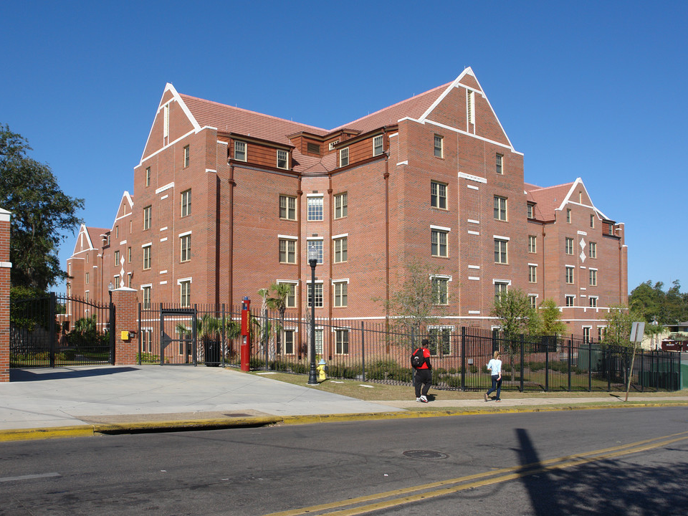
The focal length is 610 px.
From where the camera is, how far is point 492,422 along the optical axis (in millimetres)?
15004

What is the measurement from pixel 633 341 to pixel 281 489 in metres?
21.1

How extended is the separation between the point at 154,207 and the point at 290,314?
43.0 ft

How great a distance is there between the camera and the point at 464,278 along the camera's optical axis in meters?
41.2

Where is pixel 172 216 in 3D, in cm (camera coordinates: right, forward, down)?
(-1183, 4175, -284)

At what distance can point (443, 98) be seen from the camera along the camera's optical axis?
4129 centimetres

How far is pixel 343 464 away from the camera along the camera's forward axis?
28.8 ft

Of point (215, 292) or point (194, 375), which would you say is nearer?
point (194, 375)

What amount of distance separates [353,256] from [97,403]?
27538 millimetres

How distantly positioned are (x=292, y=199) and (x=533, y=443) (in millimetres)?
33085

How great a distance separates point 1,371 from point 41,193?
1188 inches

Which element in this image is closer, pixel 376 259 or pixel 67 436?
pixel 67 436

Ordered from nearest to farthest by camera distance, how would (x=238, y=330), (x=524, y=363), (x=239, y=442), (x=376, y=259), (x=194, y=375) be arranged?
(x=239, y=442) < (x=194, y=375) < (x=524, y=363) < (x=238, y=330) < (x=376, y=259)

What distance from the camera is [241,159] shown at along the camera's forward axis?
133ft

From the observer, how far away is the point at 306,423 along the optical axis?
1391cm

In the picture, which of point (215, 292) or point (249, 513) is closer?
point (249, 513)

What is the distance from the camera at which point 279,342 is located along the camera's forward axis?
39.6 metres

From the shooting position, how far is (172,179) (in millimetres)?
42120

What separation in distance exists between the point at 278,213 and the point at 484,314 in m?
15.6

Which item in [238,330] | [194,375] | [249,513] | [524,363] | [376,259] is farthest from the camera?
[376,259]

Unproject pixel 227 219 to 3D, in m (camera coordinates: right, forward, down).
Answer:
(-7.39, 38.59, -2.43)

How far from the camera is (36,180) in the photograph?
139 feet

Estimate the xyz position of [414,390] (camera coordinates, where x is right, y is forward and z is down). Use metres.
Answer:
(2.36, 20.70, 4.46)
